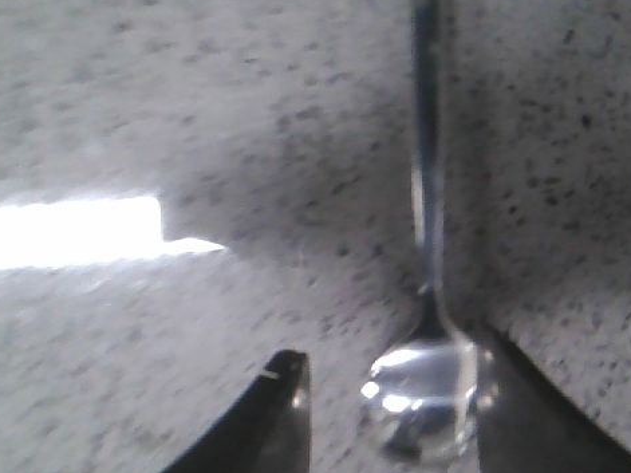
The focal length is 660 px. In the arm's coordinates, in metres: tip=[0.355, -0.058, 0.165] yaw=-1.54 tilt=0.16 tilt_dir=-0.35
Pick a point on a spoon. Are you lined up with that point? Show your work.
Spoon: at (418, 391)
Spot straight below the gripper: (387, 296)
Offset right in the picture ≈ 0.007 m
Offset up in the picture ≈ -0.027 m
Picture right, in the arm's axes = (cos(yaw), sin(yaw)) = (cos(-1.54), sin(-1.54)) = (0.031, -1.000)
Picture up, in the arm's axes = (-sin(yaw), cos(yaw)) = (1.000, 0.031)
Move = offset right × picture right + offset up × picture up = 0.007 × (0.031, -1.000) + (-0.027) × (1.000, 0.031) = (-0.027, -0.008) m
New position = tip + move = (0.355, -0.058) + (-0.027, -0.008) = (0.328, -0.066) m
Length of the move = √((-0.027)² + (-0.008)²) = 0.028 m
Lined up (within 0.02 m)? 0.028 ≥ 0.02, so no
